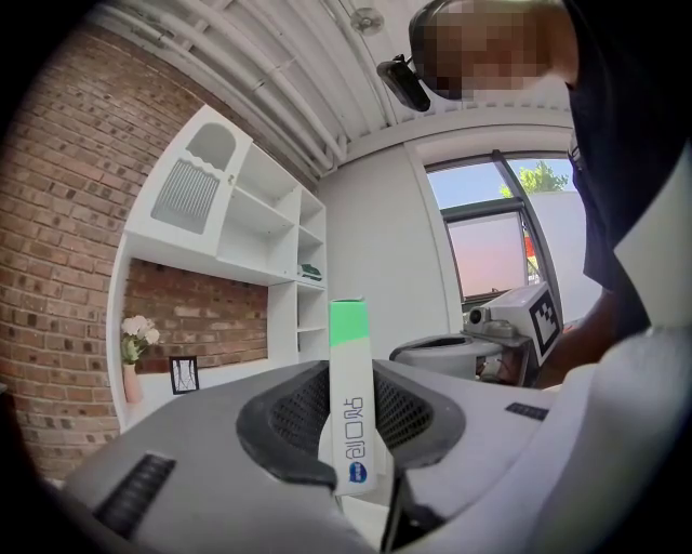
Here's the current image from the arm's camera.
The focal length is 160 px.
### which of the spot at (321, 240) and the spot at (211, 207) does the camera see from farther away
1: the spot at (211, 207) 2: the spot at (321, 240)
2

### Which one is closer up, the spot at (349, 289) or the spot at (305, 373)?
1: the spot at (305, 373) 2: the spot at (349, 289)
1

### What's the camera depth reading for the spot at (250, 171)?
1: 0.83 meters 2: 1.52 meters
1

